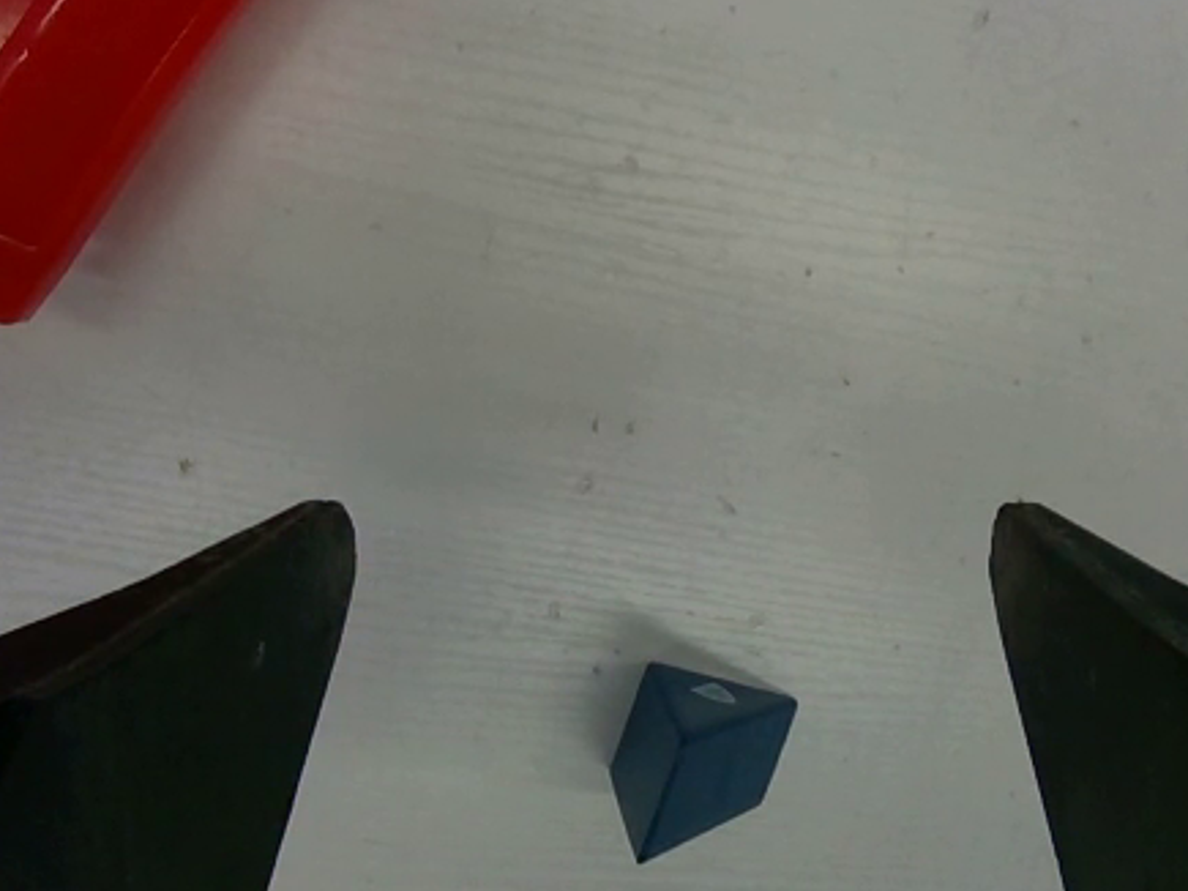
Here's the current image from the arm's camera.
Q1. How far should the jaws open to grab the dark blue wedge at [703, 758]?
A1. About 1.5 in.

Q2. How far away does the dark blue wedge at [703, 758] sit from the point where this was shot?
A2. About 8.9 in.

